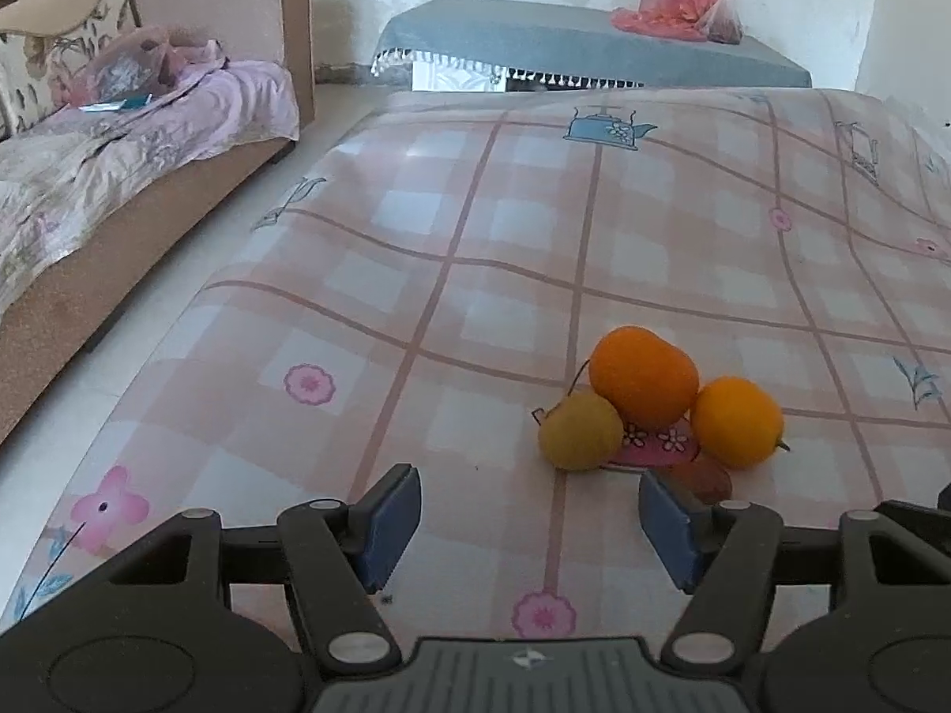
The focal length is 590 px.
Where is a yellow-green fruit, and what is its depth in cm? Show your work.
Location: (580, 431)
Edges: (547, 460), (613, 407)
Size in the image = sqrt((613 - 547)^2 + (460 - 407)^2) = 85 px
True size: about 2.9 cm
Distance from the camera = focal length * true size / size in the image = 590 * 2.9 / 85 = 20.1 cm
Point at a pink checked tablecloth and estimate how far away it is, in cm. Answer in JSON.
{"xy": [486, 247], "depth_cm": 28.9}
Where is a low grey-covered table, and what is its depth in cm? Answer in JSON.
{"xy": [589, 42], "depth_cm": 148.9}
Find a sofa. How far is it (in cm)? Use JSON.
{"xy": [53, 168], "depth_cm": 79.5}
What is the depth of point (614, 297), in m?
0.282
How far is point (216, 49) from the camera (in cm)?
133.2
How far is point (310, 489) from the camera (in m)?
0.165
